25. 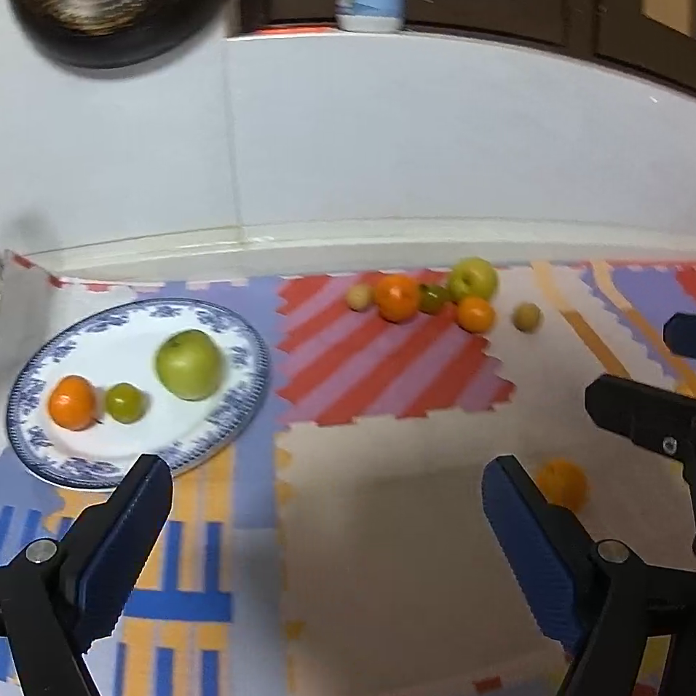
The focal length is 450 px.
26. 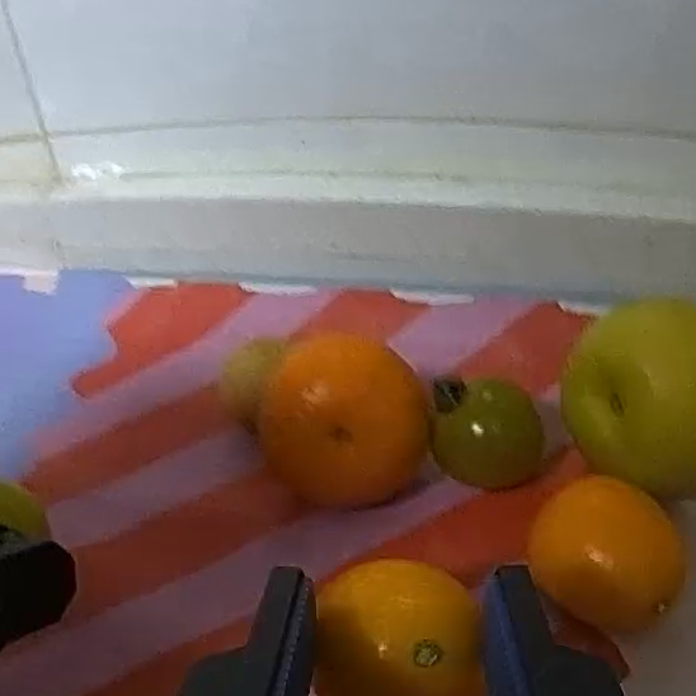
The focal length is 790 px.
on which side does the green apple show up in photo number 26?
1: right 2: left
1: right
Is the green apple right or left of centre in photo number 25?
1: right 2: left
2: left
